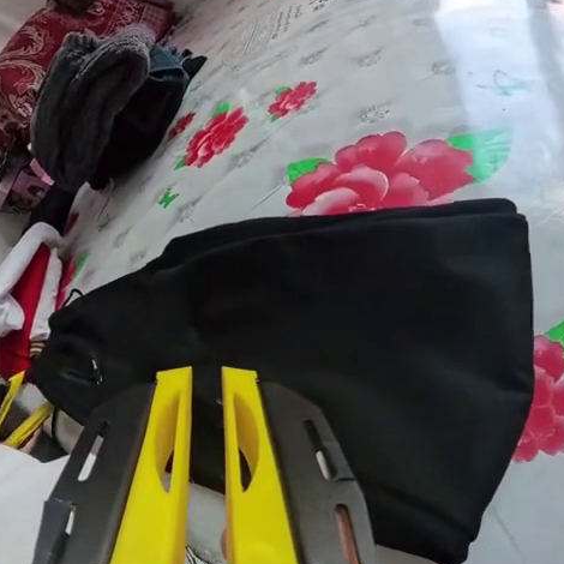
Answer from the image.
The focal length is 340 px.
> Looking at this photo, what's the depth of pixel [424, 511]?
16.2 cm
> Along the viewing direction, how far away is pixel [253, 226]?
35.9 cm
> Can you tell how far pixel [181, 137] is from the camera?
70.5 cm
> Let me check the distance from pixel [388, 136] to pixel [253, 226].
18.7 cm
> What's the range from the camera to pixel [388, 136]?
37.5 cm
> If you stretched a string from pixel [418, 126] straight to pixel [127, 223], how long would it be?
55.0 cm
> Along the viewing direction, how far away is pixel [418, 126]?
35.9 cm
> Please tell me the depth of pixel [400, 539] as seen from the camera.
16.3 cm
